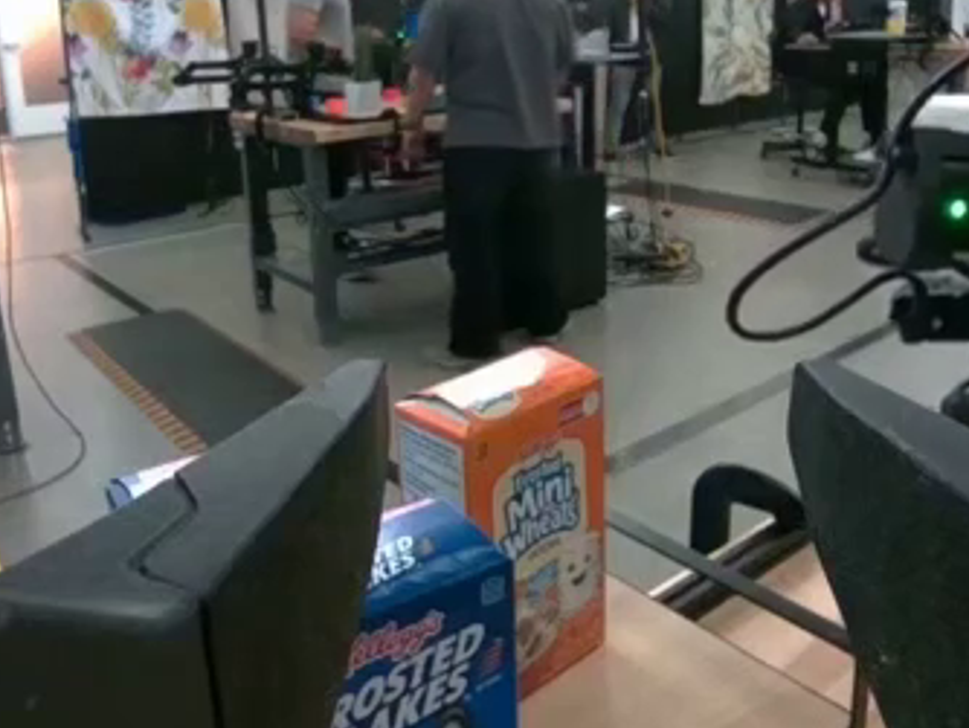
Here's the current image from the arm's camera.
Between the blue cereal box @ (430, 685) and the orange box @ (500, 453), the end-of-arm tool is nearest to the blue cereal box.
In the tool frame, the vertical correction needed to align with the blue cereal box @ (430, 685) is 13.6 cm down.
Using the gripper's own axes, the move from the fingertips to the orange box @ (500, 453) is 1.7 cm left, 13.1 cm down and 19.4 cm forward.
